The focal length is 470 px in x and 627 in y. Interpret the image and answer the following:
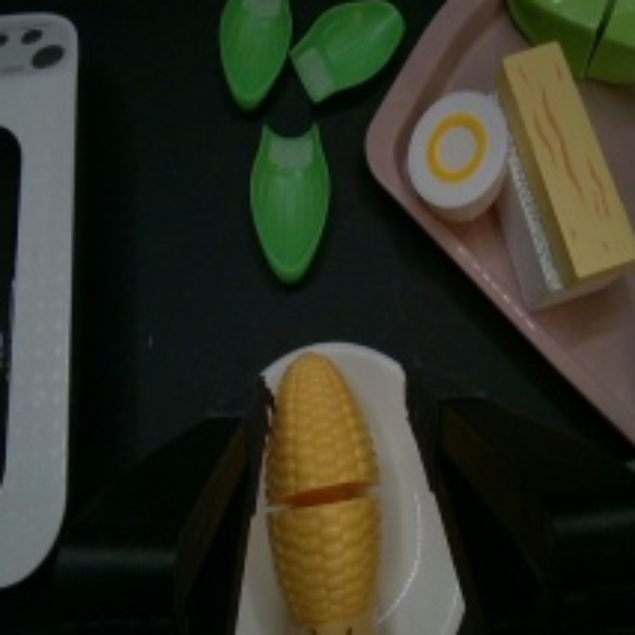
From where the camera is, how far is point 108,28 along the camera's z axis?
0.770 feet

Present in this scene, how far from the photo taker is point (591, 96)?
8.70 inches

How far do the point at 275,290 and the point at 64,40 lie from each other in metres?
0.12

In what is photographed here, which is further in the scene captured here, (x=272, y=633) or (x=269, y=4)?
(x=269, y=4)

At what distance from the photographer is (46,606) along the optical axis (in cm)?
6.9

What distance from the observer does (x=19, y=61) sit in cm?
18.5

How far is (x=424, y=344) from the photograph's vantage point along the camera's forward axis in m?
0.19

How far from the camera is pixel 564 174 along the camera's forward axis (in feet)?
0.58

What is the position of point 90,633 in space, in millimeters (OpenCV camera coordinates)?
(-34, 35, 69)

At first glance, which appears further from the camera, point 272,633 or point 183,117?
point 183,117

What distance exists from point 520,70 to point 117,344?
18.4 cm

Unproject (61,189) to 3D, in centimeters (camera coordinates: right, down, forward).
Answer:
(-9.3, -3.5, 16.9)

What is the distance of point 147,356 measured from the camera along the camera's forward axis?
193 millimetres

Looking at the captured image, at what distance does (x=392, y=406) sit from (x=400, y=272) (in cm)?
4.6

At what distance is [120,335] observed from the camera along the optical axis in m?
0.20

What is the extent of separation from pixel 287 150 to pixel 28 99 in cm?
10.3

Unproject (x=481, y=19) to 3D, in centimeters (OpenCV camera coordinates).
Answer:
(7.9, -10.7, 22.3)

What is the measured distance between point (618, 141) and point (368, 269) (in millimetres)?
128

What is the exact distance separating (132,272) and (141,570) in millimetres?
149

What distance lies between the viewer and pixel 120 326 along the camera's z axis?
19.7 cm
